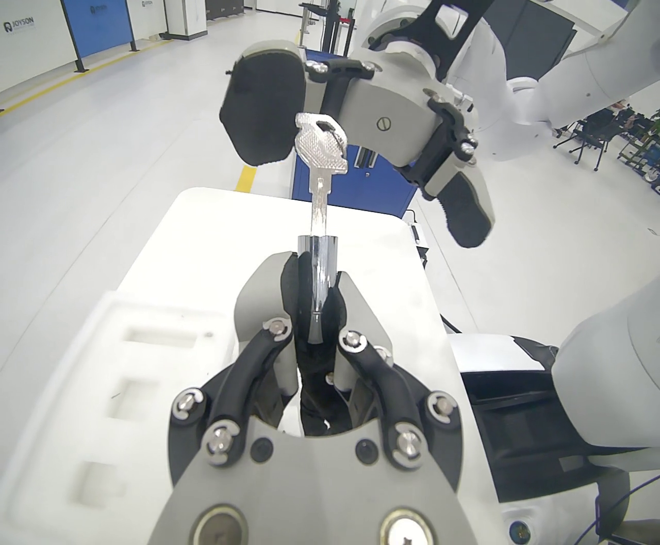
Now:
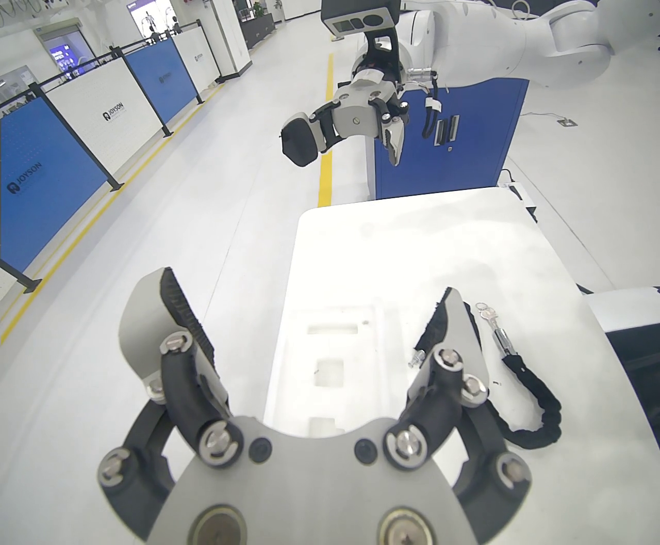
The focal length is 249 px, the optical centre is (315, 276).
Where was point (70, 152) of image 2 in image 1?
out of view
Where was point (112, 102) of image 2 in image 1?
[20, 14]
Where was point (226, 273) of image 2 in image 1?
[95, 246]
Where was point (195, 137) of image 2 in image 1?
[112, 83]
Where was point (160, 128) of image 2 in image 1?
[72, 61]
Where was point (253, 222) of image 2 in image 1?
[151, 194]
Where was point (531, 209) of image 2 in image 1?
[423, 249]
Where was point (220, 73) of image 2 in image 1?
[168, 29]
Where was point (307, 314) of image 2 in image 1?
[134, 312]
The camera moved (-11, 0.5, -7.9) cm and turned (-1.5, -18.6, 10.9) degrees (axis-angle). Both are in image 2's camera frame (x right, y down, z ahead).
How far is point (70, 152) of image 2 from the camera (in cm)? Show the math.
Same point in image 1: out of view, so can't triangulate
Depth ~ 221.7 cm
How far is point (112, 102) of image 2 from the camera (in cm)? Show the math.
Same point in image 1: (20, 14)
Lens distortion: too large to triangulate
Depth ~ 261.9 cm
